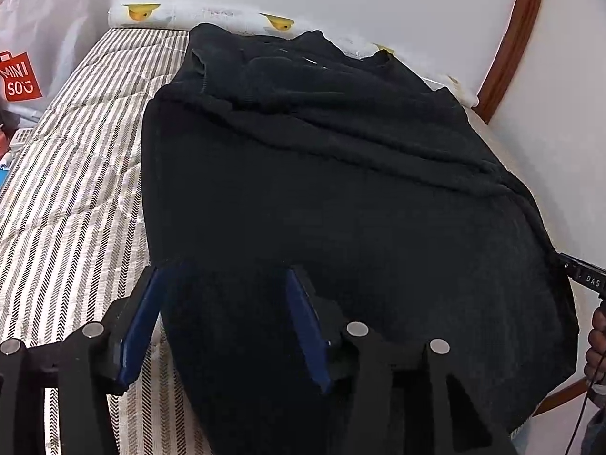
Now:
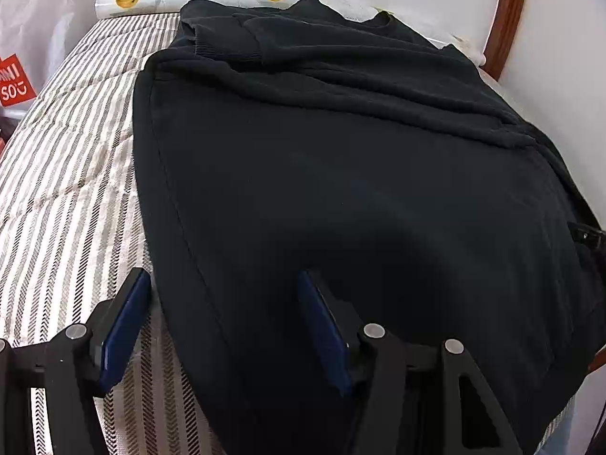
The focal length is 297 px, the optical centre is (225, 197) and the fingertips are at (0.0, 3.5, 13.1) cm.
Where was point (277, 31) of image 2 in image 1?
[277, 74]
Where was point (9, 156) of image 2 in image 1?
[23, 167]
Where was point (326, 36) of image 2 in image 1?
[321, 82]
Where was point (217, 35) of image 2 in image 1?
[222, 75]
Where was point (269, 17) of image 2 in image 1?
[272, 57]
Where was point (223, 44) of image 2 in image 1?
[226, 84]
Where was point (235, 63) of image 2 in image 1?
[236, 102]
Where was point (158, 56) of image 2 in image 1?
[166, 89]
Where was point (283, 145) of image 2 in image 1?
[272, 187]
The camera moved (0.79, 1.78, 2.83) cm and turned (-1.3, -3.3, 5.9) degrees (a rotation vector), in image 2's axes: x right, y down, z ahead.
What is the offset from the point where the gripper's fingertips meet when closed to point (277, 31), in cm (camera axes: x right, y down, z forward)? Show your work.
Same point in image 1: (277, 74)
Lens distortion: too large to triangulate
Estimated depth: about 23.3 cm
Right of the camera: about 4.7 cm
Down from the camera: about -14.9 cm
Offset = (right, down, depth) - fingertips = (4.7, -14.9, 23.3) - (0.0, 3.5, 13.1) = (4.7, -18.4, 10.2) cm
Between the fingers? no
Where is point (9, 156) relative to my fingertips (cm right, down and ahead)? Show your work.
Same point in image 1: (23, 167)
Lens distortion: too large to triangulate
Estimated depth: about 17.5 cm
Right of the camera: about -15.9 cm
Down from the camera: about -3.0 cm
Offset = (right, down, depth) - fingertips = (-15.9, -3.0, 17.5) - (0.0, 3.5, 13.1) = (-15.9, -6.5, 4.4) cm
Between the fingers? no
